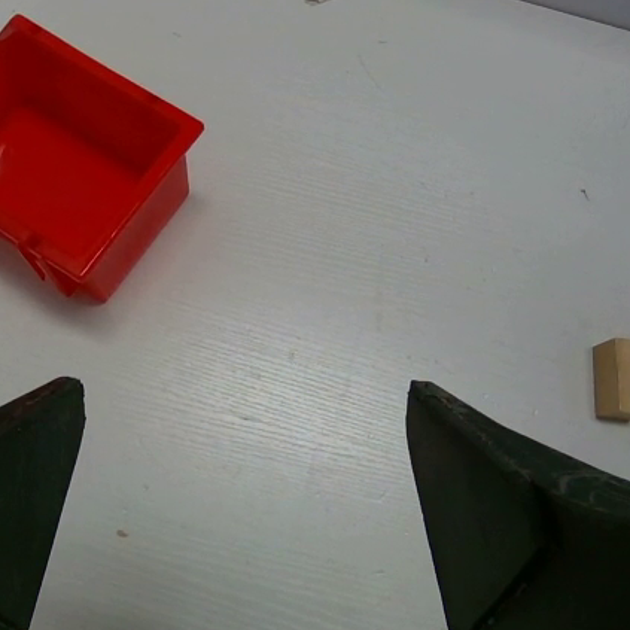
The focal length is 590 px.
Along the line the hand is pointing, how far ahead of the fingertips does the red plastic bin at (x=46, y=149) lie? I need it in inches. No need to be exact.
approx. 11 inches

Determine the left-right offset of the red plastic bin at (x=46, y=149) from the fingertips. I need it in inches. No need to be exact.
6 inches left

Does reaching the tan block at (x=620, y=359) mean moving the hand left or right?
right

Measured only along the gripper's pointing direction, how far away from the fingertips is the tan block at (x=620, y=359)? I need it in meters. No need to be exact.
approx. 0.14 meters

